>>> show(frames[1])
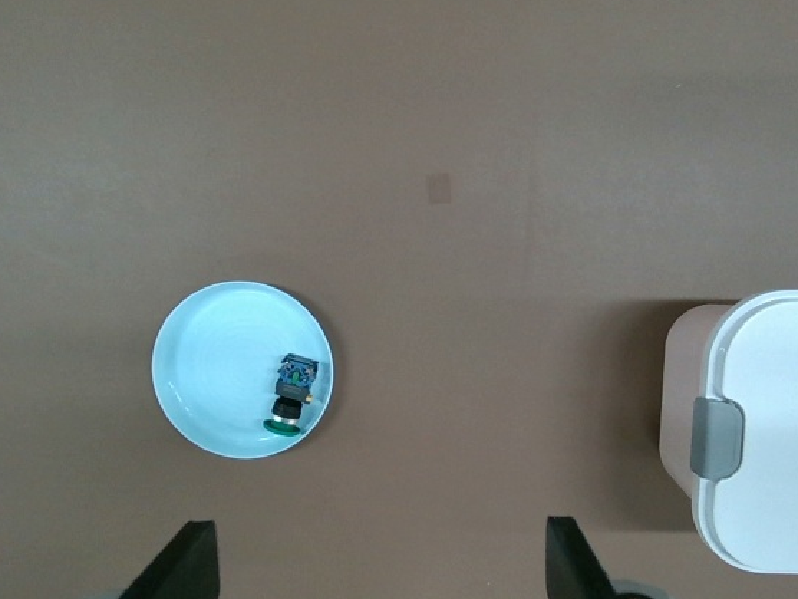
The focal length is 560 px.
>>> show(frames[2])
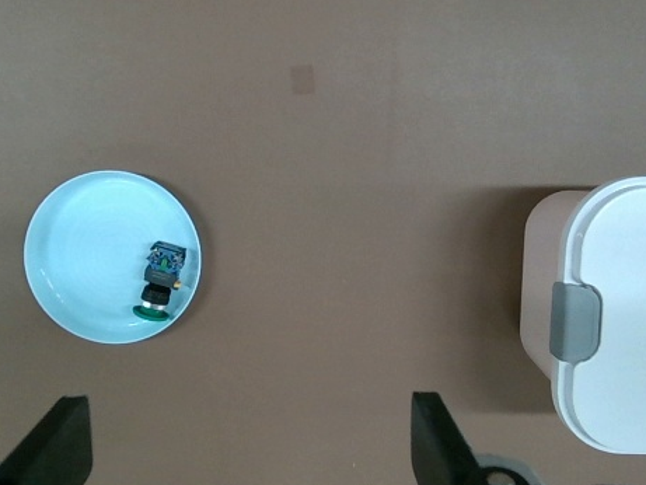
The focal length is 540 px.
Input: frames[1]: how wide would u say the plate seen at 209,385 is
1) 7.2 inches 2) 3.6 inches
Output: 1)
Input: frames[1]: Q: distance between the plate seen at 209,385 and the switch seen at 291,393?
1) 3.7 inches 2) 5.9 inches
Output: 1)
